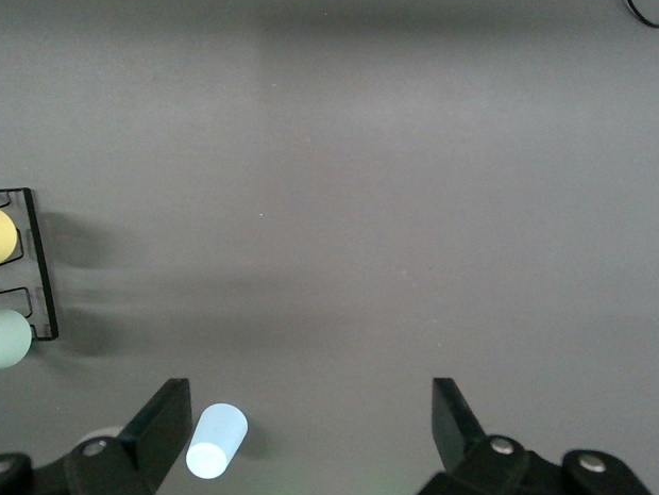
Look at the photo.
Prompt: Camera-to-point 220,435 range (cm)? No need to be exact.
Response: 57 centimetres

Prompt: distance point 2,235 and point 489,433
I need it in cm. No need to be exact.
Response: 73 centimetres

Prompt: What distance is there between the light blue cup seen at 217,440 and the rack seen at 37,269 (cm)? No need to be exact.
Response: 36 centimetres

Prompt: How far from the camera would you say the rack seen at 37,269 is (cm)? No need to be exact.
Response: 60 centimetres

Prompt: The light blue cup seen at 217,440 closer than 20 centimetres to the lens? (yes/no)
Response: no

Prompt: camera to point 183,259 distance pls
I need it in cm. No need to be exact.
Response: 59 centimetres

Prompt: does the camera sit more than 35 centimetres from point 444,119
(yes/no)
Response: yes

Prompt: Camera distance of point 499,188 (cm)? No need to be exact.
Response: 55 centimetres

